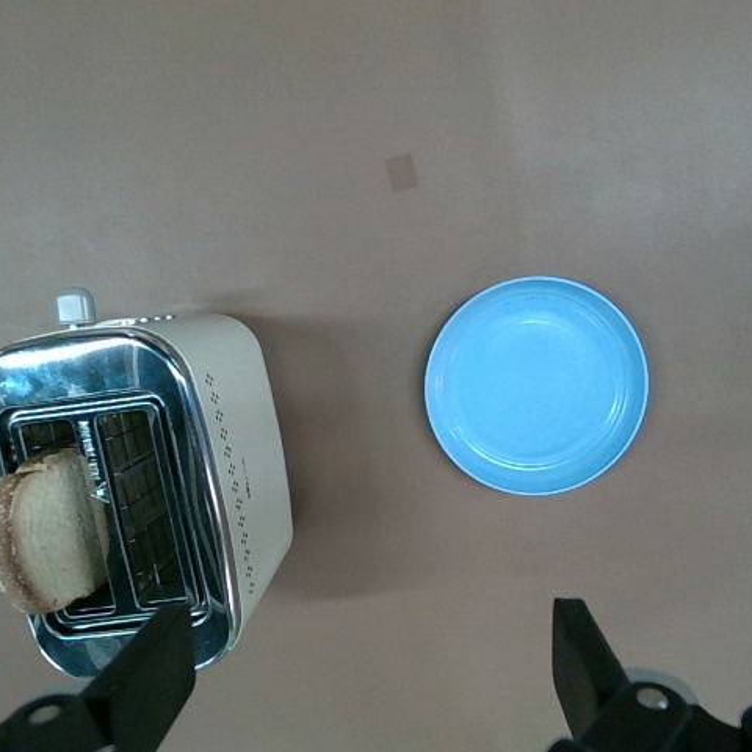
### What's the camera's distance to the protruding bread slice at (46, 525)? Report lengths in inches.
about 15.2 inches

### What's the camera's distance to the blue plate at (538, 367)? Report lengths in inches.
about 21.8 inches

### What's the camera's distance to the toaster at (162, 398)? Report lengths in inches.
about 15.4 inches

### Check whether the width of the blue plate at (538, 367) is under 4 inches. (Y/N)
N

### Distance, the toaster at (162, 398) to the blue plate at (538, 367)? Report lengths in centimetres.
about 32.1 centimetres

